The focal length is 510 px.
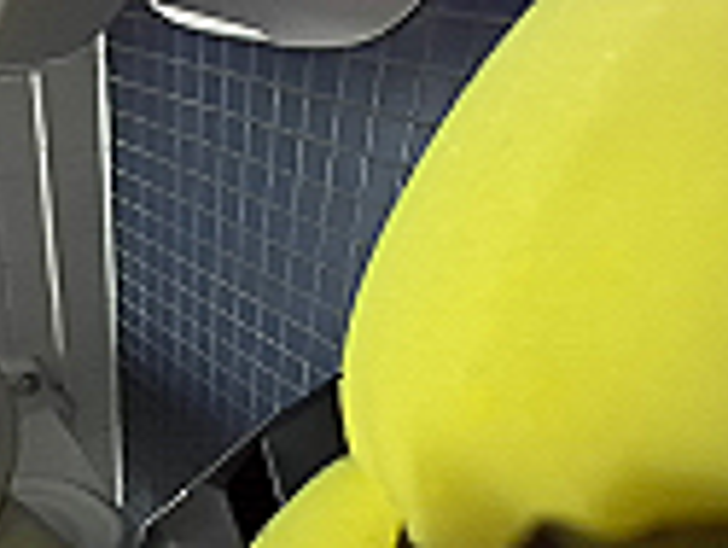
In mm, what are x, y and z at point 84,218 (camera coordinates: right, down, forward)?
(-522, -104, 977)

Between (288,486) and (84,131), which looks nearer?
(288,486)

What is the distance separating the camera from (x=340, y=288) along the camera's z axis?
2.225 feet

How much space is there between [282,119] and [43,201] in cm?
51.7

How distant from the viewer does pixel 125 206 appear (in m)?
0.970

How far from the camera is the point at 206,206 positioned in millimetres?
815

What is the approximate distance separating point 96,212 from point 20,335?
263 mm

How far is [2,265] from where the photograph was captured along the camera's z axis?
0.902m

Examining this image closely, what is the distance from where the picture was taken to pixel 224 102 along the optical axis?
734mm

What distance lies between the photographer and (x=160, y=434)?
108.8 centimetres

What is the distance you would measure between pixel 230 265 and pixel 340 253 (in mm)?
233

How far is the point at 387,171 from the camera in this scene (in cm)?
59.3

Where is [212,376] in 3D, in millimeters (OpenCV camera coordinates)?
(-267, 181, 916)

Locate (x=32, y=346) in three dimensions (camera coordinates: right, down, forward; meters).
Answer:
(-0.627, 0.138, 0.989)

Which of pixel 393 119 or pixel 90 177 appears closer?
pixel 393 119

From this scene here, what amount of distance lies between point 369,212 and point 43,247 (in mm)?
666

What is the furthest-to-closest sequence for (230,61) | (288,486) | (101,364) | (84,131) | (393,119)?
(101,364)
(84,131)
(230,61)
(393,119)
(288,486)

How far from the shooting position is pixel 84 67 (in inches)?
34.92

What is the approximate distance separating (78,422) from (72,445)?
7.65 inches

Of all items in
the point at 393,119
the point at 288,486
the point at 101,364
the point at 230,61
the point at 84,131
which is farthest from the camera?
the point at 101,364

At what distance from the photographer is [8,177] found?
0.862 meters

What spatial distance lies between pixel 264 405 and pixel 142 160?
469mm

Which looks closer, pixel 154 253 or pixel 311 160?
pixel 311 160
